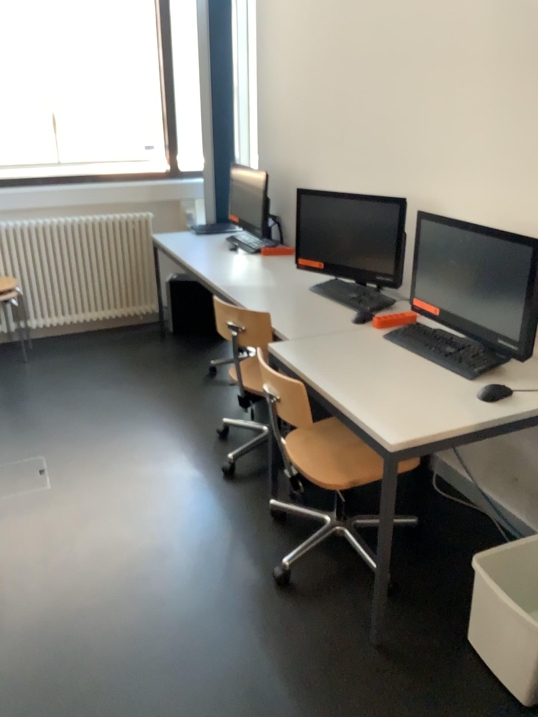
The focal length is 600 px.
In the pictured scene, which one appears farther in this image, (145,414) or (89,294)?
(89,294)

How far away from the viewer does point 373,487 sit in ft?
8.12

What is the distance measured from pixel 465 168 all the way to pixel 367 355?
825 millimetres

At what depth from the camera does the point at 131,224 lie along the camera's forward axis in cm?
435

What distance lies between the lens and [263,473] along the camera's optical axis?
2717 mm

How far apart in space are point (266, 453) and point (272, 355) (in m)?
0.71

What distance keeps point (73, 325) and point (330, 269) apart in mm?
2270

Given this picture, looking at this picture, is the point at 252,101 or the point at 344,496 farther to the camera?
the point at 252,101

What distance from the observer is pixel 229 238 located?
4070 millimetres

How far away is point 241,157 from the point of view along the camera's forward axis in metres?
4.53

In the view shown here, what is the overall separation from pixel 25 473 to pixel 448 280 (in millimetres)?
2023

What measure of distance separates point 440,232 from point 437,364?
47 cm

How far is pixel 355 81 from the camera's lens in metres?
2.85

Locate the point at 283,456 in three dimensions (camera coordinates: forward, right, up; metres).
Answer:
(2.32, 0.06, -0.41)

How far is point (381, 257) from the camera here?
2.70 meters

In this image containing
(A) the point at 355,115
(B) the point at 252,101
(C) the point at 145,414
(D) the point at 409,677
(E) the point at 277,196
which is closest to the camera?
(D) the point at 409,677

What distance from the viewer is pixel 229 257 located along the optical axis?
140 inches

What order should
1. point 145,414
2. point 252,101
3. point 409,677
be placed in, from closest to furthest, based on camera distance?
point 409,677 → point 145,414 → point 252,101

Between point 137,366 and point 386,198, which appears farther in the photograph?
point 137,366

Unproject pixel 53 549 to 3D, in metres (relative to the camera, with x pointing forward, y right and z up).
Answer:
(2.28, -0.81, -0.75)

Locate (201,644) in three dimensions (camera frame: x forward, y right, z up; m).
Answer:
(1.87, -0.21, -0.91)

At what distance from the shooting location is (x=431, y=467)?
9.10 feet

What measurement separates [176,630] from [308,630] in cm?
42
